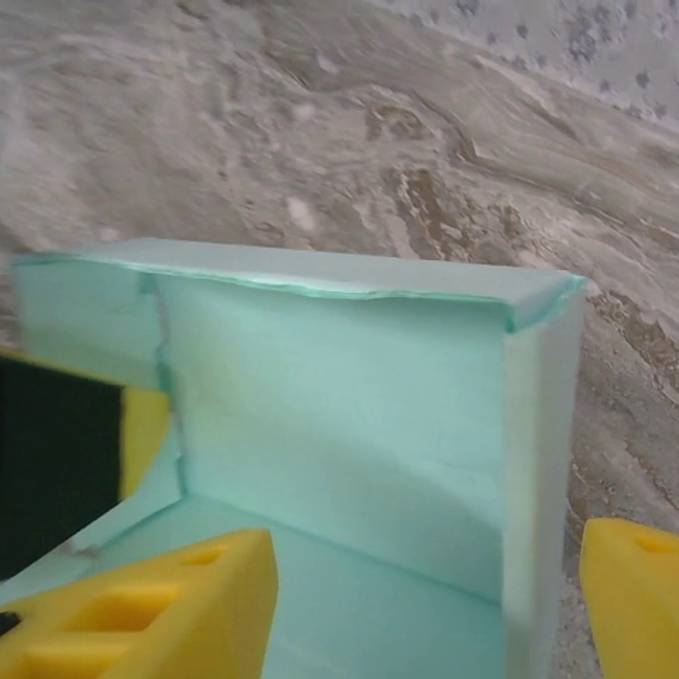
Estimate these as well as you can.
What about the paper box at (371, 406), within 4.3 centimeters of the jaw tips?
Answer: No
